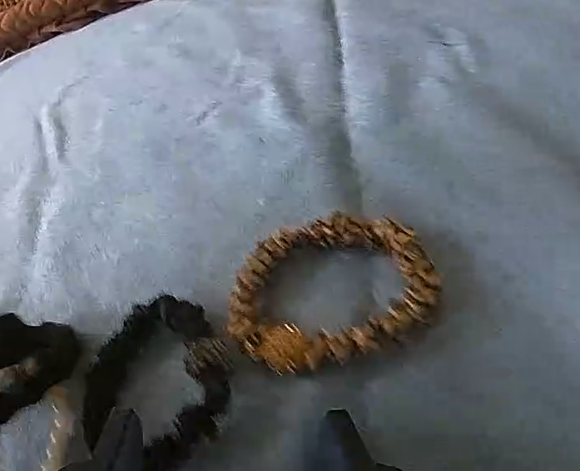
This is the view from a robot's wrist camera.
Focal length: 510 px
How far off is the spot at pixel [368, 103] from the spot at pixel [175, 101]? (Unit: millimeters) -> 101mm.
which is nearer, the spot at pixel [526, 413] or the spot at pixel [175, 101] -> The spot at pixel [526, 413].
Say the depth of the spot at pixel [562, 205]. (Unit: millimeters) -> 150mm.
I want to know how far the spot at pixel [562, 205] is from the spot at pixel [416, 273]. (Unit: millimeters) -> 58mm.
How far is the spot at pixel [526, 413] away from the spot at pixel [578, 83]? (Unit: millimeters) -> 146mm.
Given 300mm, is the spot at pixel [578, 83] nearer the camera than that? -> Yes.
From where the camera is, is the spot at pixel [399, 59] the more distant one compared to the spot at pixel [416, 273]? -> Yes.
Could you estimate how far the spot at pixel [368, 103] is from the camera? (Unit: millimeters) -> 208mm.
